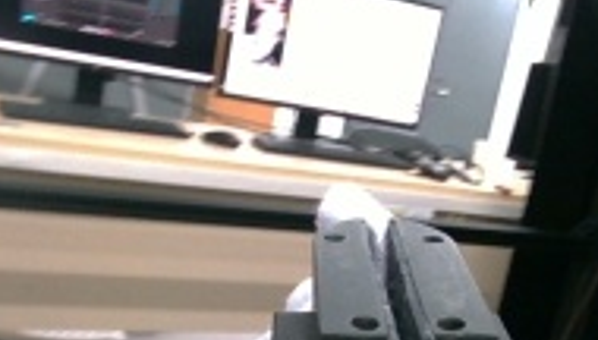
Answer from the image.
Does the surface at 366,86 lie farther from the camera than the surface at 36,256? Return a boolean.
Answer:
True
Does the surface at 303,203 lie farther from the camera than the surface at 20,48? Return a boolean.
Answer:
False
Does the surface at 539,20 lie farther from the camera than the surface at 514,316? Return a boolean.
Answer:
True
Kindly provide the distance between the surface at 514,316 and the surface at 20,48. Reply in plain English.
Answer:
~4.6 ft
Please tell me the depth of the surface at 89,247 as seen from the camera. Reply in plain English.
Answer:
Roughly 4.8 ft.
